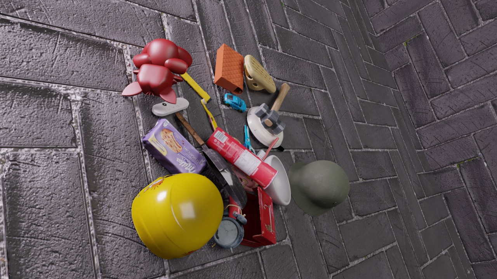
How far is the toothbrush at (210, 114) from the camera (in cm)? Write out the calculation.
Edge pixels: (202, 99), (216, 128)
Actual span across the line of sight ≈ 10.9 cm
Span in pixels = √((216 - 202)² + (128 - 99)²) = 32 px
Focal length ≈ 360 px
Depth = focal length · actual span / span in pixels = 360 · 10.9 / 32 = 122.6 cm
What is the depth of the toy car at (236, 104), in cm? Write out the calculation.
Edge pixels: (223, 96), (246, 108)
Actual span across the line of sight ≈ 9.3 cm
Span in pixels = √((246 - 223)² + (108 - 96)²) = 26 px
Depth = focal length · actual span / span in pixels = 360 · 9.3 / 26 = 128.8 cm
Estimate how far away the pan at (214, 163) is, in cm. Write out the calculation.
Edge pixels: (179, 112), (243, 207)
Actual span across the line of sight ≈ 33.5 cm
Span in pixels = √((243 - 179)² + (207 - 112)²) = 115 px
Depth = focal length · actual span / span in pixels = 360 · 33.5 / 115 = 104.9 cm
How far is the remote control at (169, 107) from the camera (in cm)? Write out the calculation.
Edge pixels: (152, 112), (188, 101)
Actual span across the line of sight ≈ 11.3 cm
Span in pixels = √((188 - 152)² + (112 - 101)²) = 38 px
Depth = focal length · actual span / span in pixels = 360 · 11.3 / 38 = 107.1 cm
